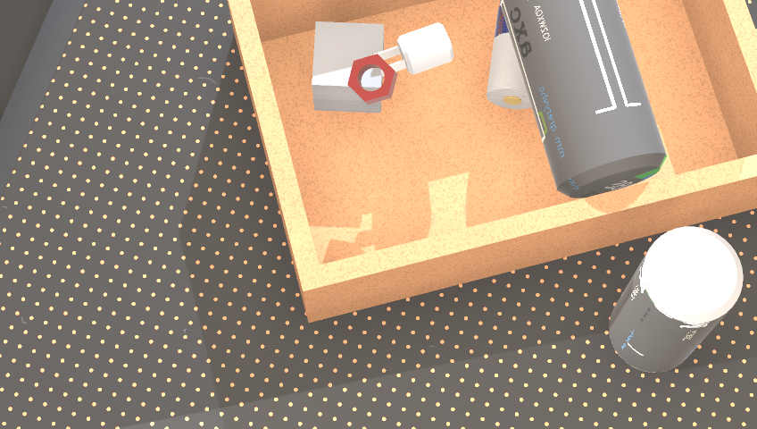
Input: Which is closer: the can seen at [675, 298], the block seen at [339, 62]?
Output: can
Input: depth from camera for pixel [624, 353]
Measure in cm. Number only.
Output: 91.9
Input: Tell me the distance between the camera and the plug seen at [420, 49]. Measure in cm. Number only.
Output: 92.8
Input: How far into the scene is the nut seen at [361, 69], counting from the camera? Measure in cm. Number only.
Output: 92.2
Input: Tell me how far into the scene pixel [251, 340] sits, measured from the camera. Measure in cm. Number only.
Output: 93.8
